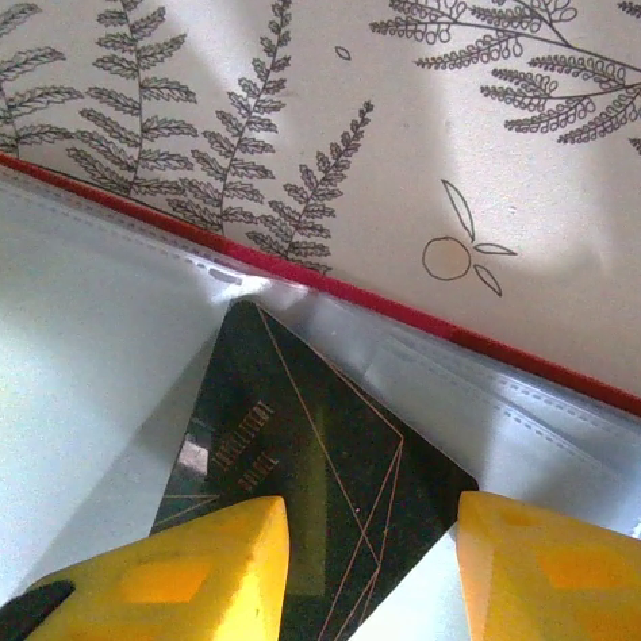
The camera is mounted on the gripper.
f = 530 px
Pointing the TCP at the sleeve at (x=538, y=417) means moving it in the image up.
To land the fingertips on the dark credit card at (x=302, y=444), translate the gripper 0.5 inches left, 0.5 inches up and 0.2 inches forward.
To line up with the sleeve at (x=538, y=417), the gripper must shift right.
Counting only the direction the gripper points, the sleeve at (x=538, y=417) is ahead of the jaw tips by 0.2 inches.
